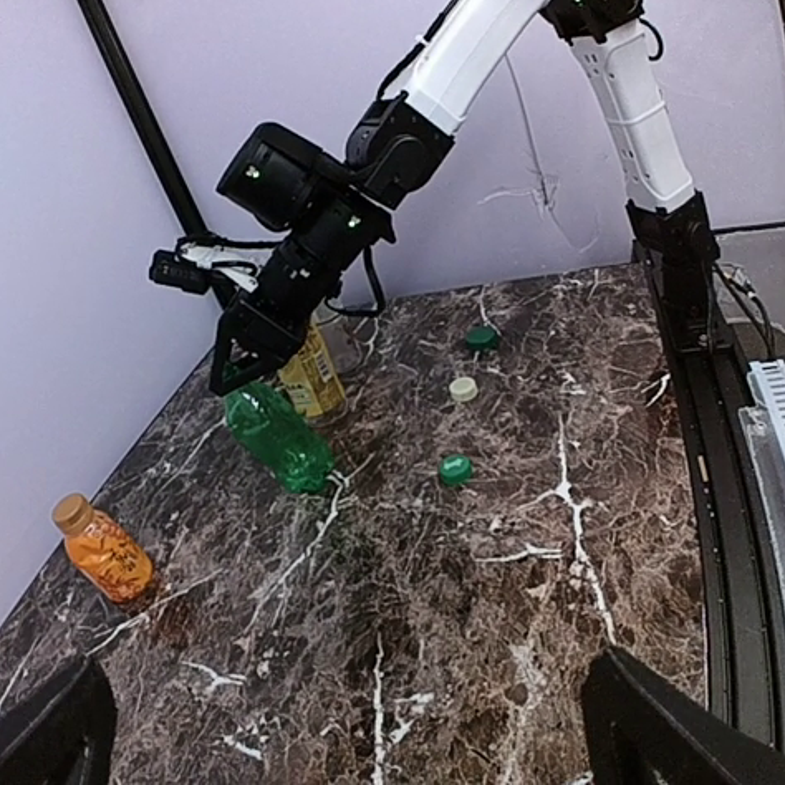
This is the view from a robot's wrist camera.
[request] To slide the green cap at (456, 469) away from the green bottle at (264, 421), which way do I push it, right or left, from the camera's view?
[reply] Right.
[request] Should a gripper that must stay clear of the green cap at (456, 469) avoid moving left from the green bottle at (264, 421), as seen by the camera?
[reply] No.
